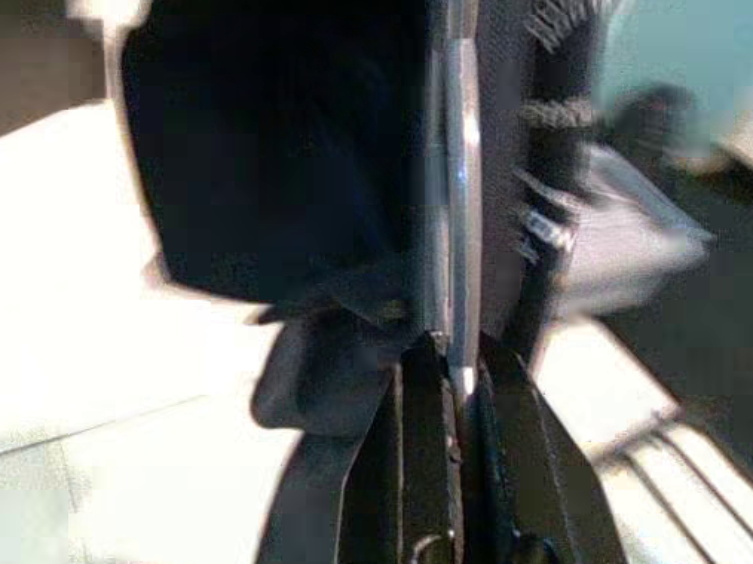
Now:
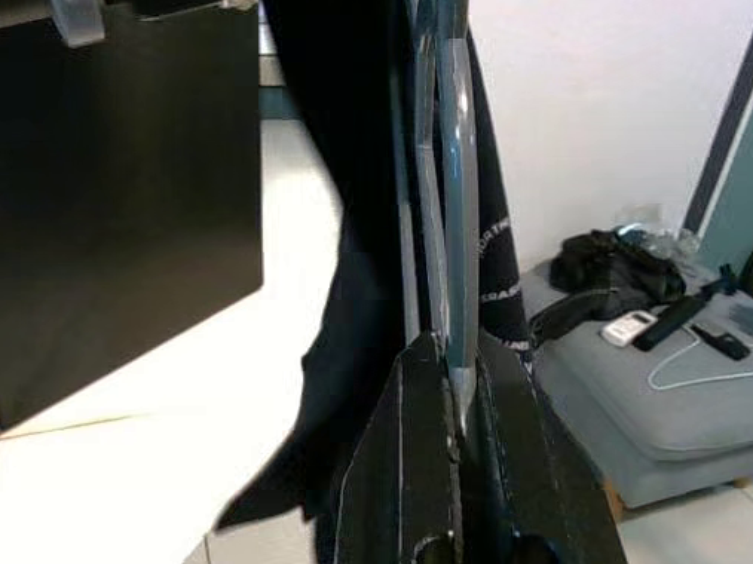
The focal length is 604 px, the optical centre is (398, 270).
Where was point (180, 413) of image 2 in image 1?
[1, 236]
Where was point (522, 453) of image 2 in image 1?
on the gripper
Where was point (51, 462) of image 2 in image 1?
out of view
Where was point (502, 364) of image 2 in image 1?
on the gripper
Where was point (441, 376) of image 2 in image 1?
on the gripper
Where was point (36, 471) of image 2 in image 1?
out of view
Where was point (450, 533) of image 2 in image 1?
on the gripper
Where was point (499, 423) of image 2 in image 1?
on the gripper
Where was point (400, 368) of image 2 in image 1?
on the gripper
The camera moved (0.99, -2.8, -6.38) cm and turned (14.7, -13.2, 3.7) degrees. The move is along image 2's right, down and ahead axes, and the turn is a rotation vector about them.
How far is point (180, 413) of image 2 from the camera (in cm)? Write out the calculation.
Match in image 1: (1, 236)
Lens distortion: small
Corrected for the turn = (1, 236) rotated by (-14.7, 13.2, -3.7) degrees = (174, 408)
Parallax in x = 174 - 180 = -6 px, too small to triangulate
Estimated depth: about 123.9 cm
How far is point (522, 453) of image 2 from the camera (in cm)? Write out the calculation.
Match in image 1: it moves with the camera, so can't triangulate
Estimated depth: about 7.1 cm
